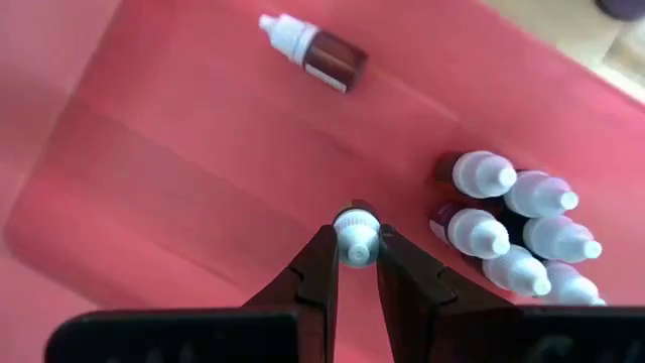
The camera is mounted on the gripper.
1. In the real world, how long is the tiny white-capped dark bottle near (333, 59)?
about 4.8 centimeters
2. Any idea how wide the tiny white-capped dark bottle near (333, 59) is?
about 1.7 centimeters
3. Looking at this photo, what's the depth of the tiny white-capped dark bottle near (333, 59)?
about 13.2 centimeters
